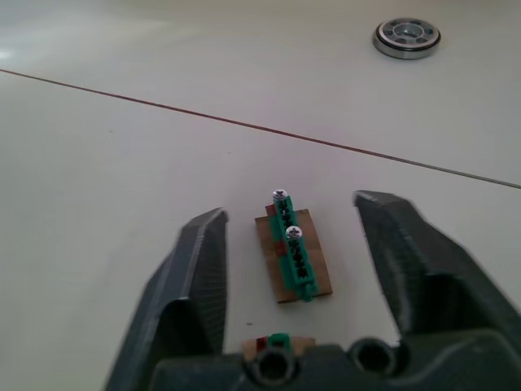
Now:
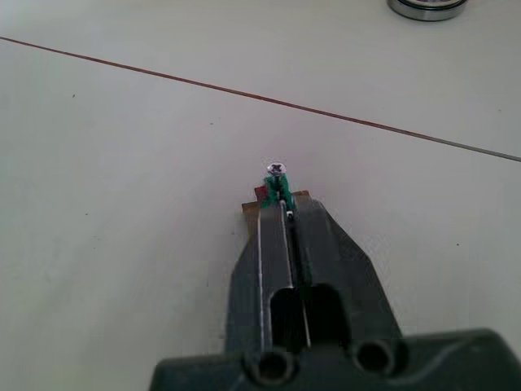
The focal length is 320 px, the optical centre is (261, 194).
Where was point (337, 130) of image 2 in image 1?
[332, 157]
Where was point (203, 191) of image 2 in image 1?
[221, 210]
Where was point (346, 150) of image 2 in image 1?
[340, 174]
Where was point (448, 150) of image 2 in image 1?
[425, 172]
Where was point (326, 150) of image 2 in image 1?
[324, 174]
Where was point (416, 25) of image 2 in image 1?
[398, 63]
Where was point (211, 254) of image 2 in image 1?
[231, 262]
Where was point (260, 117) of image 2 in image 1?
[267, 146]
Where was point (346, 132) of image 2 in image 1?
[340, 158]
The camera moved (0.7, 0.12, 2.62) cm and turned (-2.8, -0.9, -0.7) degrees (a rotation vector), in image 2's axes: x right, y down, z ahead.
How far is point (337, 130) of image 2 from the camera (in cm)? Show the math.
Match in image 1: (332, 157)
Lens distortion: small
Without the rotation = (332, 157) rotated by (2.8, 0.9, 0.7) degrees = (338, 142)
Disparity in y = 142 − 130 = 12 px
Pixels from centre = 142 − 194 = -52 px
Depth = (focal length × move down − pixels from centre × move ahead) ÷ disparity = (320 × 0.12 − (-52) × 2.62) ÷ 12 = (38.4 − (-136.24)) ÷ 12 = 174.64 ÷ 12 = 14.6 cm
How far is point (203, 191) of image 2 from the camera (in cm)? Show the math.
Match in image 1: (221, 210)
Lens distortion: small
Without the rotation = (221, 210) rotated by (2.8, 0.9, 0.7) degrees = (226, 194)
Disparity in x = 226 − 203 = 23 px
Pixels from centre = 226 − 261 = -35 px
Depth = (focal length × move right − pixels from centre × move ahead) ÷ disparity = (320 × 0.7 − (-35) × 2.62) ÷ 23 = (224 − (-91.7)) ÷ 23 = 315.7 ÷ 23 = 13.7 cm
